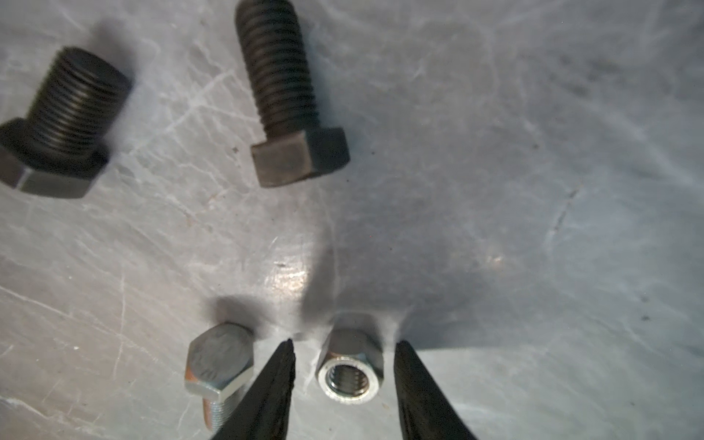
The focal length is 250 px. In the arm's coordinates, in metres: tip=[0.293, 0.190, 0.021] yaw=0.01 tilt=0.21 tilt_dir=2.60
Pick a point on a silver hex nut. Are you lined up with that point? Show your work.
Silver hex nut: at (350, 369)
Going straight down, the gripper lands at: (341, 354)
Gap right in the picture ≈ 0.003 m
Gap up in the picture ≈ -0.008 m
Picture right, in the arm's axes = (cos(yaw), sin(yaw)) = (cos(0.01), sin(0.01)) = (1.000, 0.010)
Picture up, in the arm's axes = (-sin(yaw), cos(yaw)) = (-0.010, 1.000)
Move = gap right × picture right + gap up × picture up = 0.003 × (1.000, 0.010) + (-0.008) × (-0.010, 1.000) = (0.003, -0.008) m
New position = tip + move = (0.293, 0.190) + (0.003, -0.008) = (0.296, 0.182) m
Length of the move = √(0.003² + (-0.008)²) = 0.009 m
Lined up (within 0.02 m)? 0.009 < 0.02, so yes
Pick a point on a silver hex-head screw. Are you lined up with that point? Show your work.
Silver hex-head screw: at (218, 366)
Going straight down, the gripper lands at: (341, 354)
Gap right in the picture ≈ -0.046 m
Gap up in the picture ≈ -0.004 m
Picture right, in the arm's axes = (cos(yaw), sin(yaw)) = (cos(0.01), sin(0.01)) = (1.000, 0.010)
Picture up, in the arm's axes = (-sin(yaw), cos(yaw)) = (-0.010, 1.000)
Move = gap right × picture right + gap up × picture up = -0.046 × (1.000, 0.010) + (-0.004) × (-0.010, 1.000) = (-0.046, -0.004) m
New position = tip + move = (0.293, 0.190) + (-0.046, -0.004) = (0.247, 0.186) m
Length of the move = √((-0.046)² + (-0.004)²) = 0.046 m
Lined up (within 0.02 m)? 0.046 ≥ 0.02, so no
